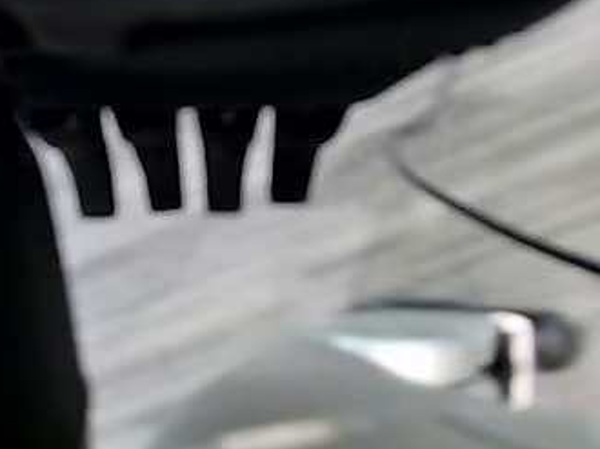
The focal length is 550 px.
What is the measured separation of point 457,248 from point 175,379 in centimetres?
35.9

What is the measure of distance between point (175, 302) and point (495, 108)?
0.43 meters

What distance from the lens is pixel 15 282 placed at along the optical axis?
0.06 m

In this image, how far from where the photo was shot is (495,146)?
63.7 cm

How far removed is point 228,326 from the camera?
649mm

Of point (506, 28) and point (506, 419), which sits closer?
point (506, 28)

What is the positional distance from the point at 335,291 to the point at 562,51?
0.36 meters

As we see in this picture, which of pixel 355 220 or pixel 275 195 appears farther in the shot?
pixel 355 220

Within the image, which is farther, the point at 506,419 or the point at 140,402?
the point at 140,402

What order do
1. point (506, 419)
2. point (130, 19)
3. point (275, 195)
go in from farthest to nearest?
point (506, 419)
point (275, 195)
point (130, 19)

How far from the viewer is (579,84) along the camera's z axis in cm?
63.8

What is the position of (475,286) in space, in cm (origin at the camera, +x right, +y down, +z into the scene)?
(18.5, 6.6, 62.9)

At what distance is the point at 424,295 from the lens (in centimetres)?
63.1

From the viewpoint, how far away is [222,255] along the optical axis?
0.66 meters

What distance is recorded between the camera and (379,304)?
635 millimetres

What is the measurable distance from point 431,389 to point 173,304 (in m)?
0.46

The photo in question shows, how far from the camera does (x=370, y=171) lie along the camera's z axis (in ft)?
2.12

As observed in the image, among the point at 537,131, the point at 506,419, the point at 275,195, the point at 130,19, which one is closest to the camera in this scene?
the point at 130,19

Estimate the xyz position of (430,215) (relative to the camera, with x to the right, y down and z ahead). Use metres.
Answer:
(0.141, -0.011, 0.637)

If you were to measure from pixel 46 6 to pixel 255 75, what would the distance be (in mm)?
24

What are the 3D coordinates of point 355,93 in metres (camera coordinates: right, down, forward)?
(0.007, -0.016, 0.070)

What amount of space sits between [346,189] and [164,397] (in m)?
0.33

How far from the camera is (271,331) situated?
643mm
